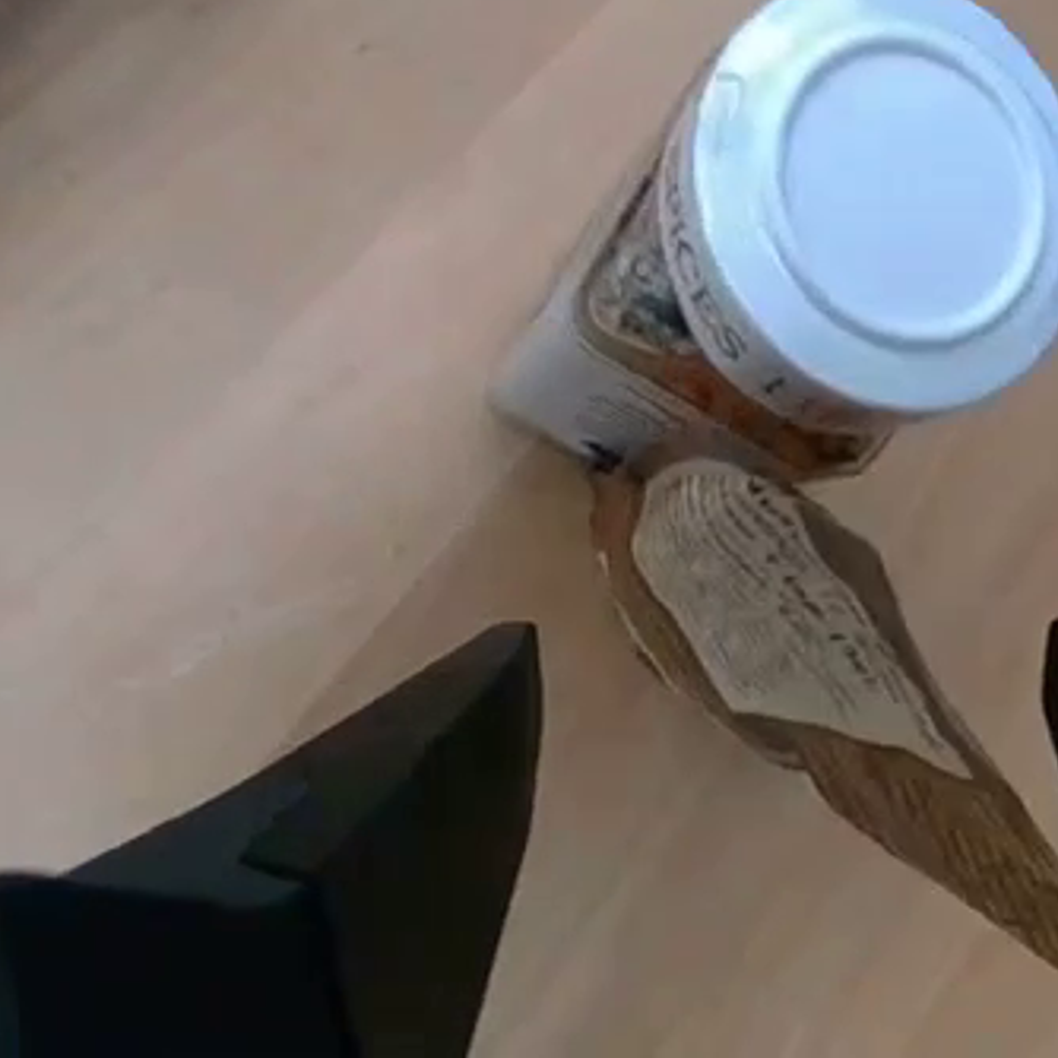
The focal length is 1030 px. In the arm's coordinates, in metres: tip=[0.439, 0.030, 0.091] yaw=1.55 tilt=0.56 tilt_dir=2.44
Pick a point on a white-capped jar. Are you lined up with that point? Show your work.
White-capped jar: at (885, 185)
Going straight down, the gripper lands at: (568, 635)
Error right in the picture ~ 0.003 m
Error up in the picture ~ 0.048 m
Picture right, in the arm's axes = (cos(yaw), sin(yaw)) = (cos(1.55), sin(1.55)) = (0.021, 1.000)
Picture up, in the arm's axes = (-sin(yaw), cos(yaw)) = (-1.000, 0.021)
Move = error right * picture right + error up * picture up = 0.003 * (0.021, 1.000) + 0.048 * (-1.000, 0.021) = (-0.048, 0.004) m
Target = tip + move = (0.439, 0.030) + (-0.048, 0.004) = (0.391, 0.034) m
Distance to move = sqrt((-0.048)**2 + 0.004**2) = 0.048 m
Lined up (within 0.02 m)? 0.048 >= 0.02, so no
